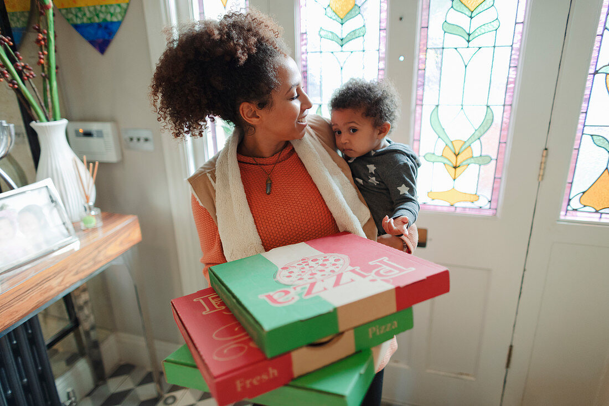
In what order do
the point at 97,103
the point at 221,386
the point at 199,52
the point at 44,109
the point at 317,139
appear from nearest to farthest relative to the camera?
the point at 221,386 → the point at 199,52 → the point at 317,139 → the point at 44,109 → the point at 97,103

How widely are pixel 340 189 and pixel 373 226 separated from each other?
0.15 m

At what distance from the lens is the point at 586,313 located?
130 centimetres

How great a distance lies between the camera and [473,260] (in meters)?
1.38

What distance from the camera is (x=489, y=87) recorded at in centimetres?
121

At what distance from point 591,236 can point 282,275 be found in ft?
3.80

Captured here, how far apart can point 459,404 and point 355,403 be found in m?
1.26

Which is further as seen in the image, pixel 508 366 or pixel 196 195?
pixel 508 366

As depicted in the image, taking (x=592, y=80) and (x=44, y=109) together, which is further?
(x=44, y=109)

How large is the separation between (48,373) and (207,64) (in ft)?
4.35

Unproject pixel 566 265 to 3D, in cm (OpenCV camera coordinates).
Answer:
(94, 22, 127)

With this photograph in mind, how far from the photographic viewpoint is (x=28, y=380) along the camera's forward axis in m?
1.30

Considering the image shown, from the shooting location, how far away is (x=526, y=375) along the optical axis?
1.43 metres

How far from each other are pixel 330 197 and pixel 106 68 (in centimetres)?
120

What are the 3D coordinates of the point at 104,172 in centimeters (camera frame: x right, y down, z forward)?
(-95, -14, 168)

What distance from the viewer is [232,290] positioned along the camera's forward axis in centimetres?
67

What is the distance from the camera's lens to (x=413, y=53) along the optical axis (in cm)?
124

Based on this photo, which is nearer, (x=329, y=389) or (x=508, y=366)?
(x=329, y=389)

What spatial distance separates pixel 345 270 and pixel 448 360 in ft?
3.72

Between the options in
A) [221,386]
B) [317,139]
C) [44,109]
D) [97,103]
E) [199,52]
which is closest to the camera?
[221,386]

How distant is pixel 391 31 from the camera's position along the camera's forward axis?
1231 millimetres

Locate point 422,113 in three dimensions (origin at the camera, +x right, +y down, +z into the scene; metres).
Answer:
(0.43, -0.33, 1.31)

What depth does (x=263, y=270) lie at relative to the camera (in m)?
0.73
